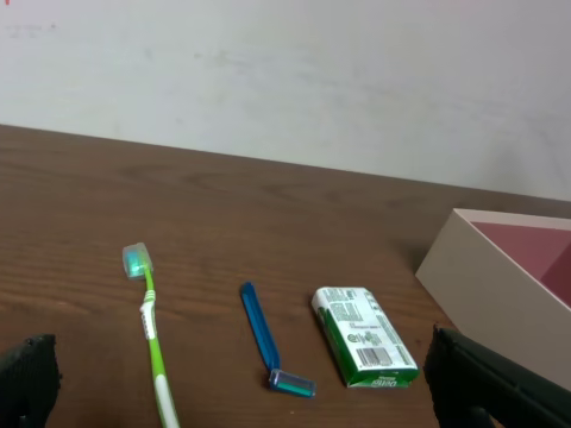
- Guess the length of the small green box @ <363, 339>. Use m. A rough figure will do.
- Roughly 0.09 metres.
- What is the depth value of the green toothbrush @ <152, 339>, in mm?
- Roughly 285 millimetres.
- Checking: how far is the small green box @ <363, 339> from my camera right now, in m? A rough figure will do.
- Roughly 0.30 metres.
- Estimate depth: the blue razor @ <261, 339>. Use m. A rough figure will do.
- Roughly 0.31 metres.
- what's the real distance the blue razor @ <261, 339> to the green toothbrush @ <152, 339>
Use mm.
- Roughly 85 millimetres.
